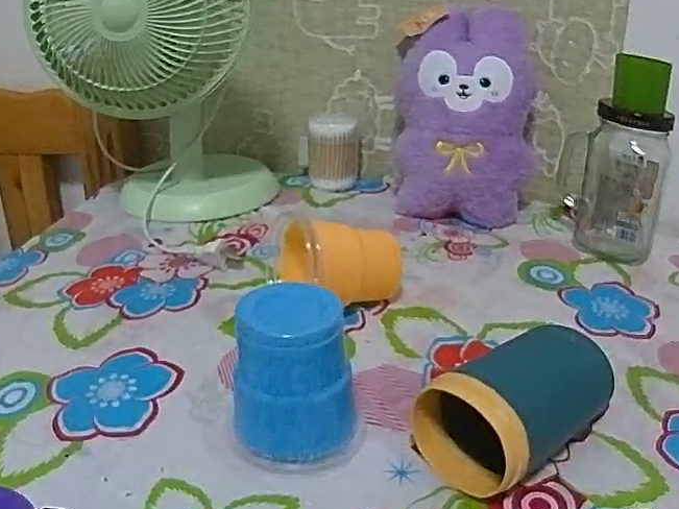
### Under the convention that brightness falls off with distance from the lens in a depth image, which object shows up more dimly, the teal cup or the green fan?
The green fan

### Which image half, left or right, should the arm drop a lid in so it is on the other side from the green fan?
Right

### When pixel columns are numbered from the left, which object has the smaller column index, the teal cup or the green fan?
The green fan

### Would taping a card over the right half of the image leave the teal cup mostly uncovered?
No

